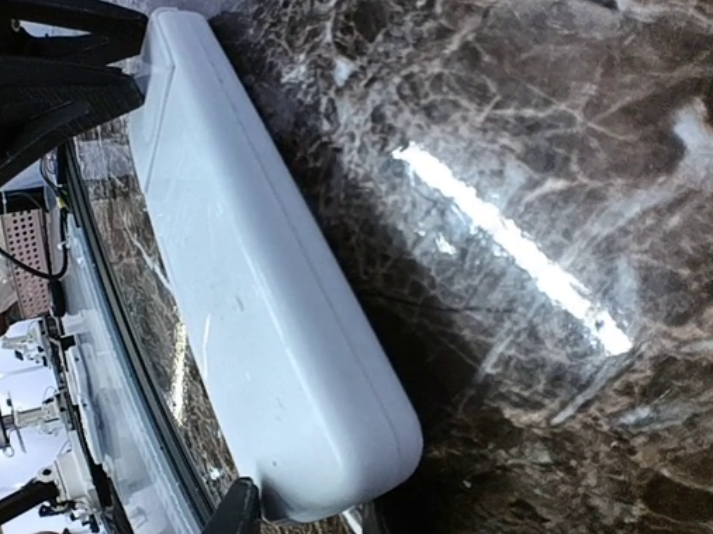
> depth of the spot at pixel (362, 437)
2.6 inches
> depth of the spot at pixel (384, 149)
3.1 inches
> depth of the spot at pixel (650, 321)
2.0 inches
